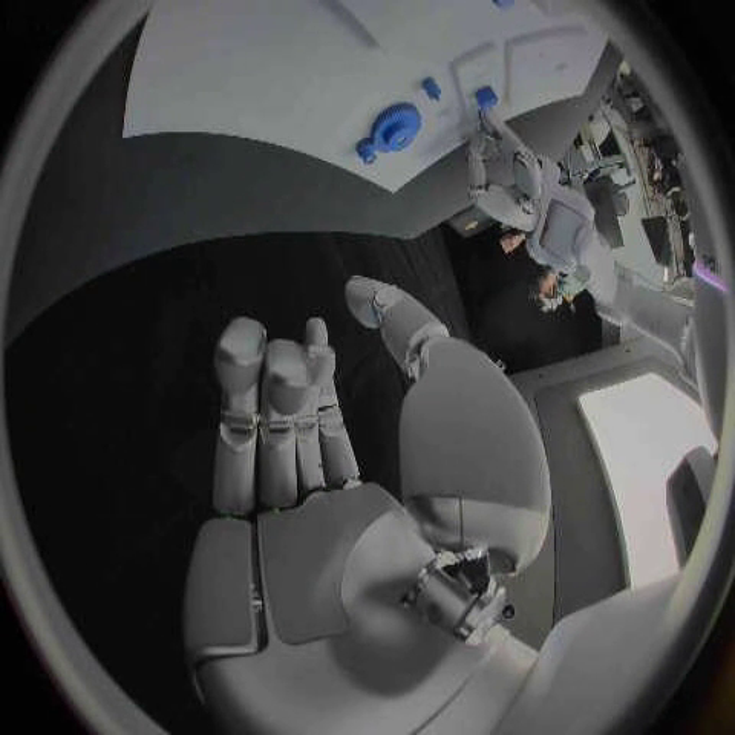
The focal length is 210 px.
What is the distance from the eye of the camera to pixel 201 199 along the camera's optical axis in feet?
0.468

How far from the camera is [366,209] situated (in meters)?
0.366

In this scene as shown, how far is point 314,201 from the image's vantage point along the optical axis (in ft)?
0.869

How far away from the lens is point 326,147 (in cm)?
17.2

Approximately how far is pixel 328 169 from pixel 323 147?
0.047m

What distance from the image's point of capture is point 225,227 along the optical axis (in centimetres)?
20.2

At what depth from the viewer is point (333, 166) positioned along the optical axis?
0.701ft

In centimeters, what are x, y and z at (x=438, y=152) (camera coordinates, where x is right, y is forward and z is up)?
(12.8, 25.7, 28.2)

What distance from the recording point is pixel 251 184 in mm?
171

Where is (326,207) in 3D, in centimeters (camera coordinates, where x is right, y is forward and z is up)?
(-5.5, 29.6, 20.6)

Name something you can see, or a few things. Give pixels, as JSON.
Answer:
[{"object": "wheel", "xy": [397, 127]}, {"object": "board", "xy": [276, 78]}]

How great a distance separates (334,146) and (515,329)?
305.2cm

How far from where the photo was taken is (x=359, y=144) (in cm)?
18.4
